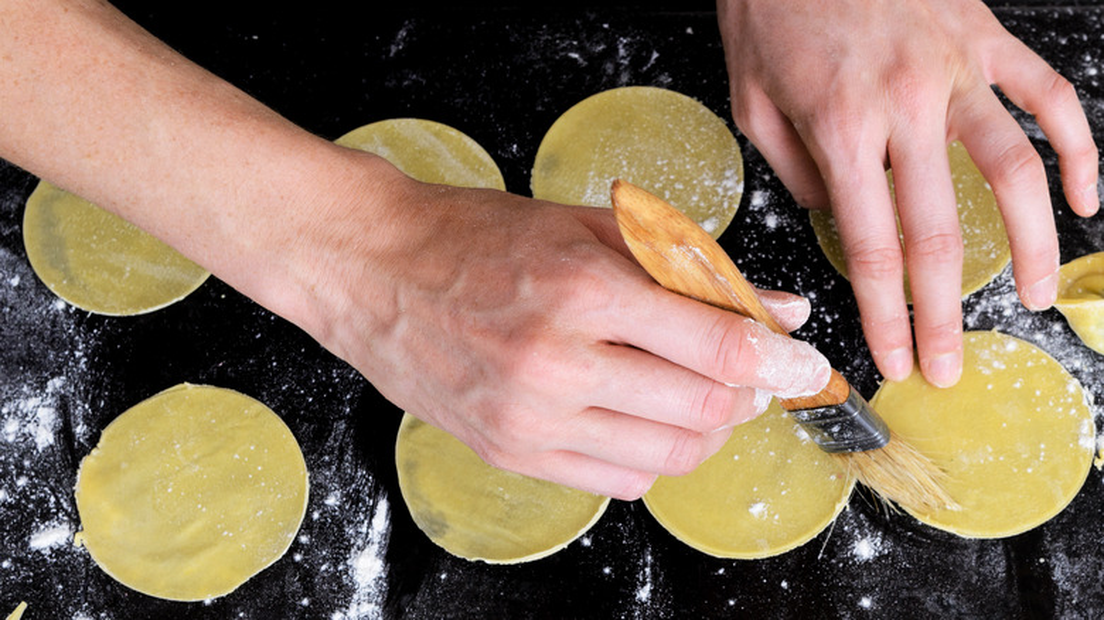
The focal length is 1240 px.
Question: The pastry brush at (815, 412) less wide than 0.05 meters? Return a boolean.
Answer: true

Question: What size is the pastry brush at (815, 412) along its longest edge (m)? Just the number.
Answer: 0.152

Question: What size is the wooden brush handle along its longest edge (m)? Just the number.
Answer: 0.091

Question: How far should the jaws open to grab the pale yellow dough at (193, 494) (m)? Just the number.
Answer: 0.083

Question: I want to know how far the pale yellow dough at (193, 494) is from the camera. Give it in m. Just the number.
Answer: 0.500

